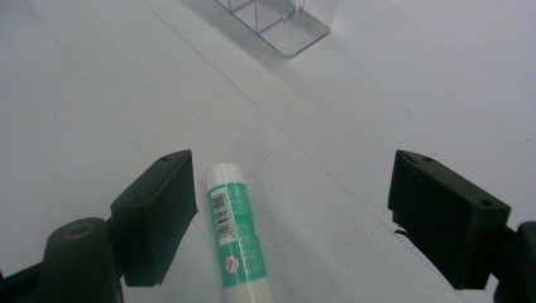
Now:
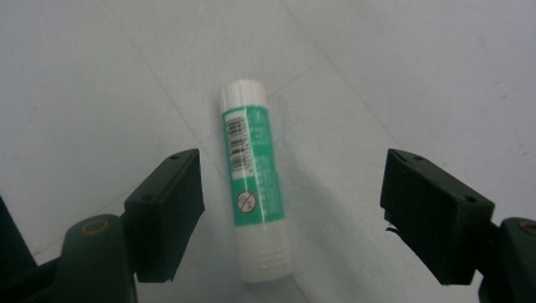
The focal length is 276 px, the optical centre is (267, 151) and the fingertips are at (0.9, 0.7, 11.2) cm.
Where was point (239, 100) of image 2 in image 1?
[221, 179]
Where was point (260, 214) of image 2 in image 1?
[244, 274]
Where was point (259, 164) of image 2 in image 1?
[241, 230]
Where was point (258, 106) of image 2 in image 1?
[237, 183]
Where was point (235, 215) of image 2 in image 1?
[224, 277]
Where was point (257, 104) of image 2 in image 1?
[235, 181]
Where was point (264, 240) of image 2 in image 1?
[250, 298]
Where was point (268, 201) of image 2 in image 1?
[251, 261]
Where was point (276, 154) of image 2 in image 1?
[255, 221]
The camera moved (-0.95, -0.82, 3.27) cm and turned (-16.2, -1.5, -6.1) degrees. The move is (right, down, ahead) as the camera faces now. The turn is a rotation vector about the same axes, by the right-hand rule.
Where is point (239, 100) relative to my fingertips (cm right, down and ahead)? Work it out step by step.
Match in image 1: (221, 179)
Lens distortion: small
With the camera's turn undone = (221, 179) rotated by (16.2, 1.5, 6.1) degrees = (229, 96)
Disparity in x = 229 - 239 = -10 px
Pixels from centre = 229 - 267 = -38 px
Depth = (focal length * move right - pixels from centre * move ahead) / disparity = (276 * (-0.95) - (-38) * 3.27) / (-10) = (-262.2 - (-124.26)) / (-10) = -137.94 / (-10) = 13.8 cm
Right of the camera = (x - centre x) * depth / focal length = (239 - 267) * 13.8 / 276 = -1.4 cm
Down from the camera = (y - centre y) * depth / focal length = (100 - 151) * 13.8 / 276 = -2.6 cm
From the fingertips = (right, down, depth) - fingertips = (-1.4, -2.6, 13.8) - (0.9, 0.7, 11.2) = (-2.3, -3.3, 2.6) cm
Between the fingers? no
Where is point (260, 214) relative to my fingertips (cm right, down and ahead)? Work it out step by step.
Match in image 1: (244, 274)
Lens distortion: small
With the camera's turn undone = (244, 274) rotated by (16.2, 1.5, 6.1) degrees = (245, 186)
Disparity in y = 186 - 214 = -28 px
Pixels from centre = 186 - 151 = 35 px
Depth = (focal length * move down - pixels from centre * move ahead) / disparity = (276 * (-0.82) - 35 * 3.27) / (-28) = (-226.32 - 114.45) / (-28) = -340.77 / (-28) = 12.2 cm
Right of the camera = (x - centre x) * depth / focal length = (260 - 267) * 12.2 / 276 = -0.3 cm
Down from the camera = (y - centre y) * depth / focal length = (214 - 151) * 12.2 / 276 = 2.8 cm
From the fingertips = (right, down, depth) - fingertips = (-0.3, 2.8, 12.2) - (0.9, 0.7, 11.2) = (-1.2, 2.1, 1.0) cm
Between the fingers? no
